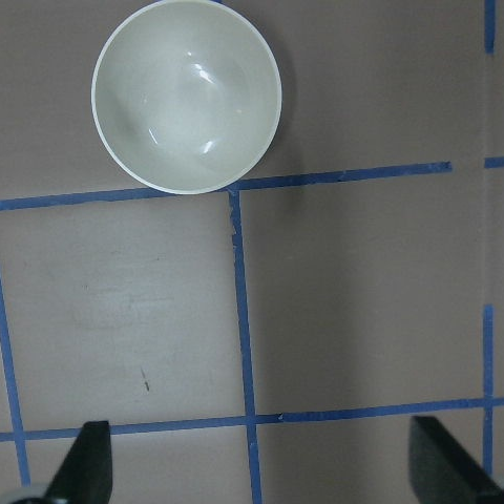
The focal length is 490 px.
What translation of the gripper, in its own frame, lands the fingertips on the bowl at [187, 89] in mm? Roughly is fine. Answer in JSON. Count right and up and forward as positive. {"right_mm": -44, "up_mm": 175, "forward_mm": 309}
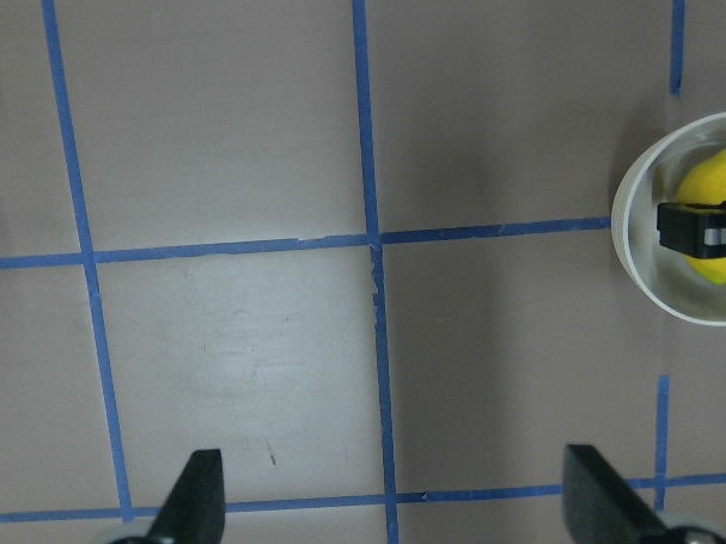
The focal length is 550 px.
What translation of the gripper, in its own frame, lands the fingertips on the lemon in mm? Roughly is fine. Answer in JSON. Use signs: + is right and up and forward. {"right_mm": 239, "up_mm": 83, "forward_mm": 244}
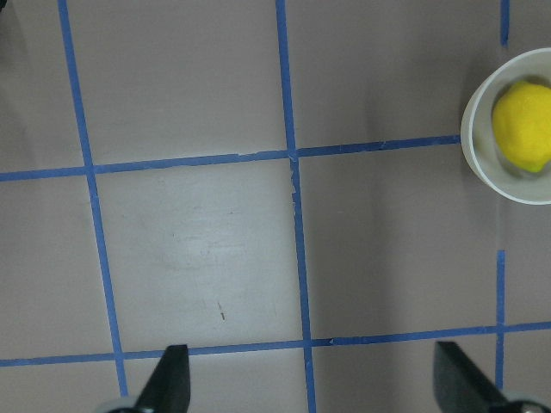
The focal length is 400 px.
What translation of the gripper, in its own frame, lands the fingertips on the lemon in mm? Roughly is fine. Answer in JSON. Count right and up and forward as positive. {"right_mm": 231, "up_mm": 122, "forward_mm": 258}
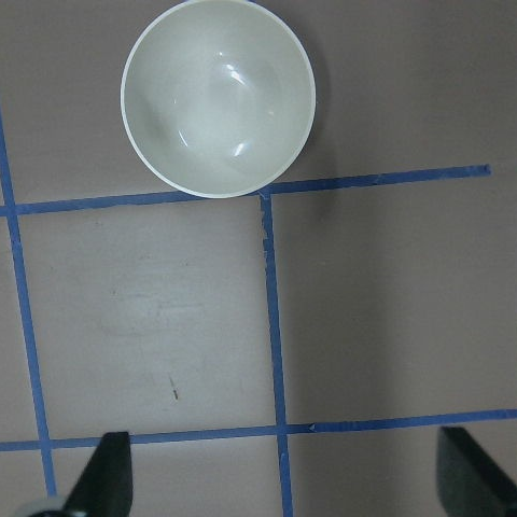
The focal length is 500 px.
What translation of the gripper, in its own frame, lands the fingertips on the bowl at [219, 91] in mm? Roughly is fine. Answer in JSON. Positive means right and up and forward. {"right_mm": -35, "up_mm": 176, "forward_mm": 309}
